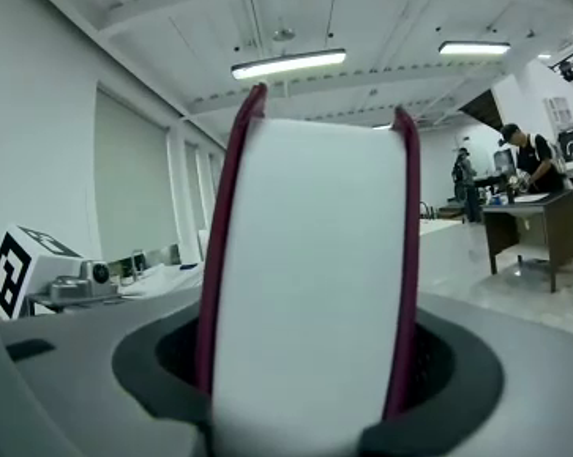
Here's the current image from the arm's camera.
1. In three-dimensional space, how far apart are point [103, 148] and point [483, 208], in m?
It's about 3.63 m.
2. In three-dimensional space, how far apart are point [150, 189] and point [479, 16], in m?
It's about 4.45 m.
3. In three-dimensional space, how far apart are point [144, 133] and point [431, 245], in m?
It's about 3.54 m.
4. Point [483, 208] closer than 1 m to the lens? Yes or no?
no
